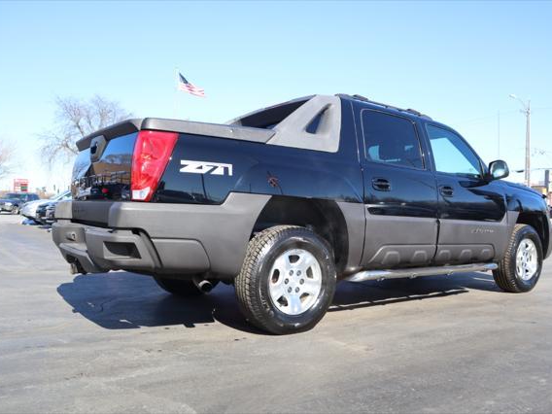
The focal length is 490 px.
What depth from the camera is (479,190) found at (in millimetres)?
5640

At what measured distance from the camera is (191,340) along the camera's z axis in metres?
3.76

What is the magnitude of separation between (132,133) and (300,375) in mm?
2040

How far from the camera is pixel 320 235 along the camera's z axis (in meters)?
4.42

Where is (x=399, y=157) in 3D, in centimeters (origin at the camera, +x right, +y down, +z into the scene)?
(126, -50, 499)

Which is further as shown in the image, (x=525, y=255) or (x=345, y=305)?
(x=525, y=255)

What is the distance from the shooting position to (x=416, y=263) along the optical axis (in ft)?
16.2

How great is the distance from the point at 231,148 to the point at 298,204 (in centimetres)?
88

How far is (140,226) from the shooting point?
3.31m

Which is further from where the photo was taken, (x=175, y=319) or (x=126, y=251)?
(x=175, y=319)

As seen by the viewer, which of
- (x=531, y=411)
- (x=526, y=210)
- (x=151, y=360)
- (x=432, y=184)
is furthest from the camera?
(x=526, y=210)

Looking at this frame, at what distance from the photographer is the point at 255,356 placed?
11.2 ft

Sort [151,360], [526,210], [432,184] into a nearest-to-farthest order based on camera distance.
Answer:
[151,360] < [432,184] < [526,210]

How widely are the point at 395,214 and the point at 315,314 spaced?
1.27 metres

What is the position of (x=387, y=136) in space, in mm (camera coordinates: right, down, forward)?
(1112, -704, 4909)

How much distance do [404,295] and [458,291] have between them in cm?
94

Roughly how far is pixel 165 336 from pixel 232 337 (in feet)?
1.72

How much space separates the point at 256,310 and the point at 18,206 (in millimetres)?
37361

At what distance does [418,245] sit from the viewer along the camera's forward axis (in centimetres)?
480

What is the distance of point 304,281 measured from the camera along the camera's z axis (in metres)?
4.02

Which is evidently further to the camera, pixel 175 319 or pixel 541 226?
pixel 541 226

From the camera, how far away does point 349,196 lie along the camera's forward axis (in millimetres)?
4243

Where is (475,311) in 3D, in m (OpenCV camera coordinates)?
(2.06, 1.08, 5.06)
